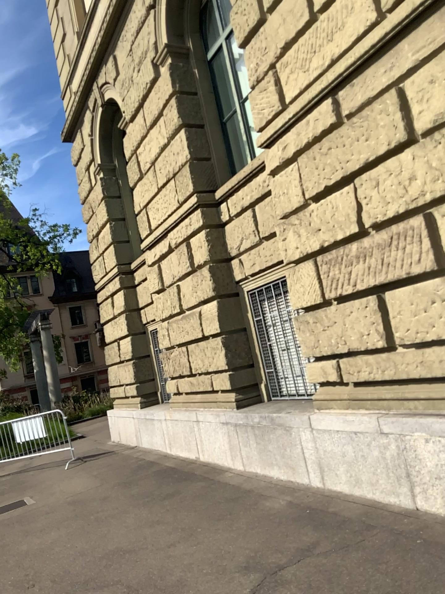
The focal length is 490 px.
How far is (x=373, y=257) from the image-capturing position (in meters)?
4.10

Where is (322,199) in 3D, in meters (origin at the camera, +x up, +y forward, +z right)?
(0.86, 4.62, 0.95)

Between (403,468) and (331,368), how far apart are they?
1.15m

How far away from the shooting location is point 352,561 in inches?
125

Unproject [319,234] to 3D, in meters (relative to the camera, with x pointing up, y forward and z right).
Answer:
(0.54, 4.68, 0.94)

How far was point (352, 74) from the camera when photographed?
168 inches

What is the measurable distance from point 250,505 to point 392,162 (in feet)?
10.9

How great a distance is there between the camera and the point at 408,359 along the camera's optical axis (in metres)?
3.92

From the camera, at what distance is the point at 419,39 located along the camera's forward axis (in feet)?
11.7

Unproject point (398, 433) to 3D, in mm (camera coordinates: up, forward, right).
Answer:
(-1135, 3893, 1406)

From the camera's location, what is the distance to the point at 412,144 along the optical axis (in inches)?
145

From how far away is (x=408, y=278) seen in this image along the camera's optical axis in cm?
381

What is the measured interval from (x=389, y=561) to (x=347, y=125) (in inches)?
132

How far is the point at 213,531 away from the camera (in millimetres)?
4301

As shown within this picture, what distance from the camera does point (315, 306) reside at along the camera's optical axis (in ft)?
15.8
